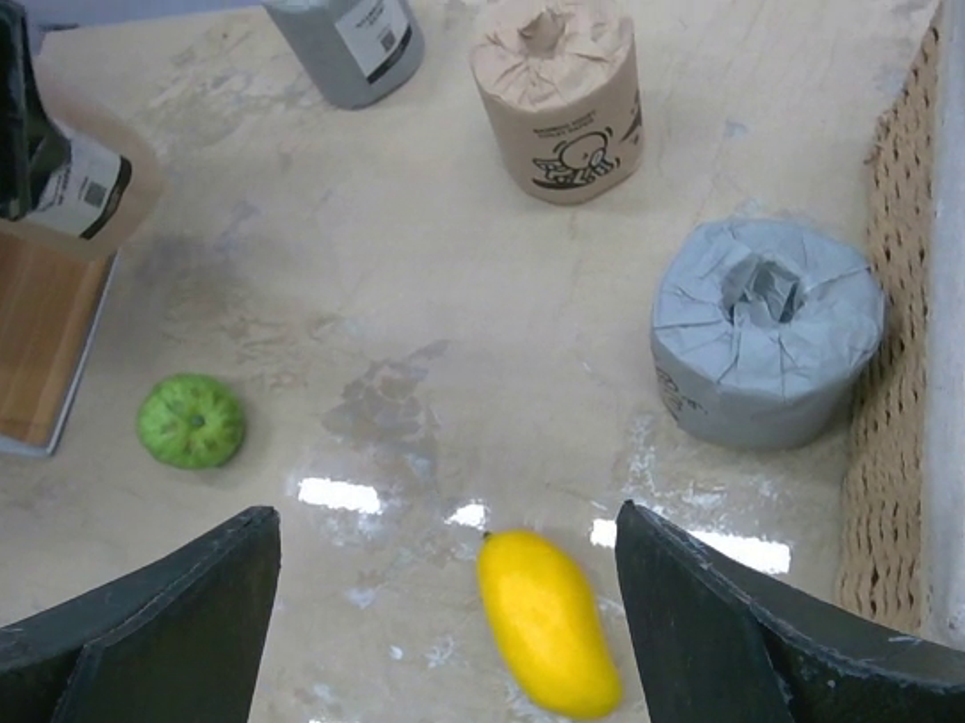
Determine if the yellow fruit located at (544, 620) sits right or left of the grey roll located at (766, 327) in the picture. Format: JSON
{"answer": "left"}
With the box located at (909, 265) as reference, answer right or left: where is the yellow fruit located at (544, 620) in the image? Format: JSON
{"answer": "left"}
Does the width of the yellow fruit located at (544, 620) fall short of 6 inches? Format: JSON
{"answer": true}
Judging by the image, which way, down or up, should the yellow fruit located at (544, 620) go to reach the box located at (909, 265)? Format: JSON
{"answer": "up"}
Which way, up or down in the image, would the grey roll located at (766, 327) have to slide to end up at the yellow fruit located at (544, 620)? Format: JSON
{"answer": "down"}
